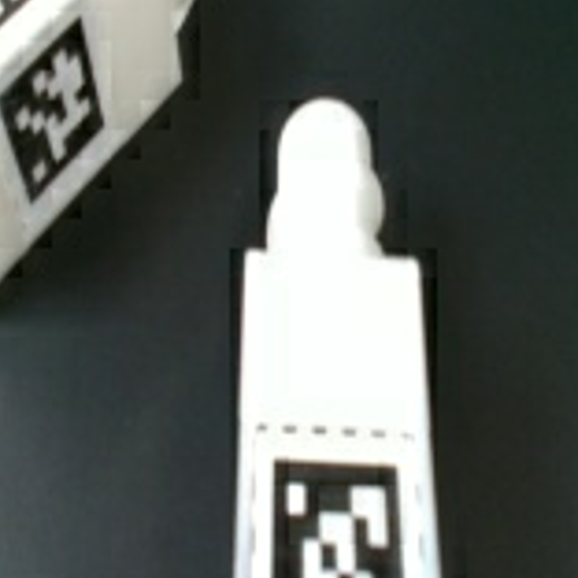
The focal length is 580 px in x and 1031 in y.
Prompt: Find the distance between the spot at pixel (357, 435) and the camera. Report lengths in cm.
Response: Around 9.0 cm.

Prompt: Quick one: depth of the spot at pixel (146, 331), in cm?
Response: Around 13.1 cm.

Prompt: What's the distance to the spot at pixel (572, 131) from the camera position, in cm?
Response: Around 15.3 cm.

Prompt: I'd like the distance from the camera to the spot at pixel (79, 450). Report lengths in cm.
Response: Around 12.2 cm.

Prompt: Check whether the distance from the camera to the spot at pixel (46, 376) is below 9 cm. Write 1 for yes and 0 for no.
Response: 0

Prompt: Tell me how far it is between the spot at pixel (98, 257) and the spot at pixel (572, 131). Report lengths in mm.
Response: Around 121 mm.

